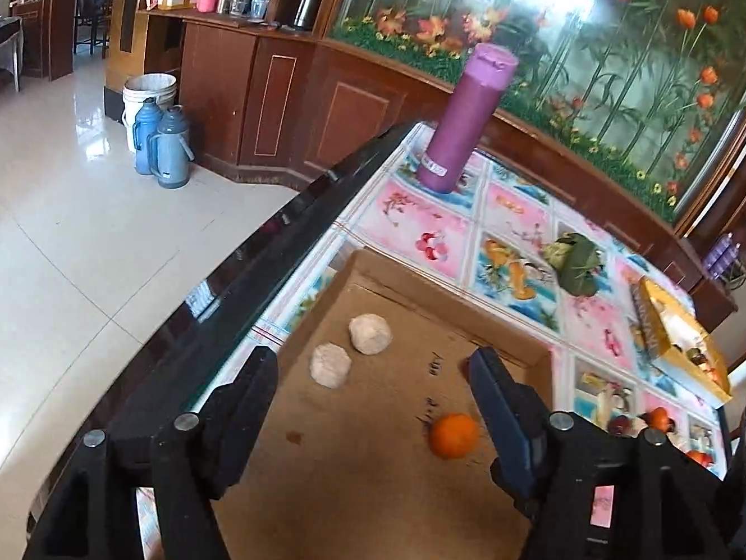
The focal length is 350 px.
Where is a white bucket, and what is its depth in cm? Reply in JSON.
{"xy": [140, 87], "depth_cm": 127.9}
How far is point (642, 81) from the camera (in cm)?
92.3
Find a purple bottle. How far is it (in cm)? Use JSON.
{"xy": [489, 67], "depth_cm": 36.1}
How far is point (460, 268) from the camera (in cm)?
38.0
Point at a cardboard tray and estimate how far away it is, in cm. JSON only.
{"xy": [343, 514], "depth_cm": 16.9}
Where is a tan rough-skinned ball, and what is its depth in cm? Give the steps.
Location: (371, 333)
Endpoints: (365, 314), (375, 354)
Apparent size = √((375 − 365)² + (354 − 314)²) = 41 px
Physical size ≈ 3.2 cm
Distance from the camera = focal length × physical size ÷ apparent size = 350 × 3.2 ÷ 41 = 27.3 cm
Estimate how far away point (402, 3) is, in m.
1.056
